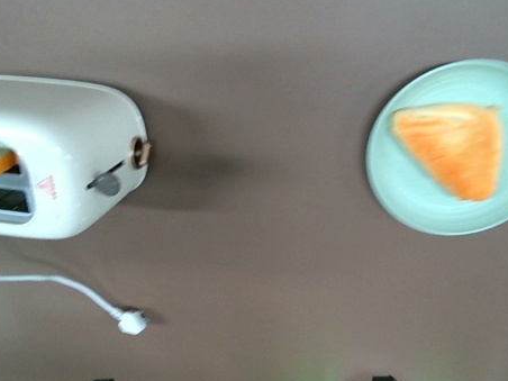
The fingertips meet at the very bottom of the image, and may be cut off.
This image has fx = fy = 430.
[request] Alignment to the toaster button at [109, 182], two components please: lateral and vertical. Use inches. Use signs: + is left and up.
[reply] [6.0, 2.3]
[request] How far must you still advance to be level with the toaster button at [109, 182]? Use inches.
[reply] 10.7
